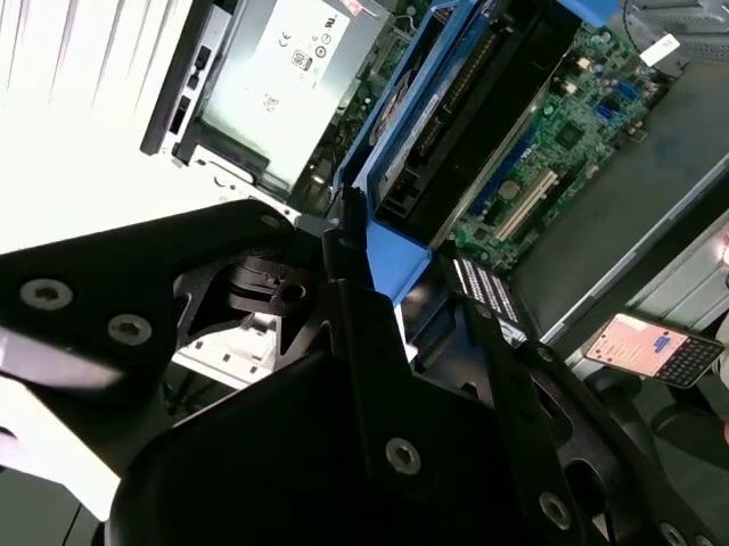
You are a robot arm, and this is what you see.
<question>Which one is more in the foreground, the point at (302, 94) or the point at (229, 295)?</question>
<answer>The point at (229, 295)</answer>
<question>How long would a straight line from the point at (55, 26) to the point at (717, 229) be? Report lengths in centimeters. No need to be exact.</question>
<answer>Approx. 71 cm</answer>
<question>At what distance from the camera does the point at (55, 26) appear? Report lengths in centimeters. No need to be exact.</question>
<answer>Approx. 42 cm</answer>
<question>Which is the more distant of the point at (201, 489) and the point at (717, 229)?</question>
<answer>The point at (717, 229)</answer>
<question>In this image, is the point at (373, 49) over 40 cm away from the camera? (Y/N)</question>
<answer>N</answer>
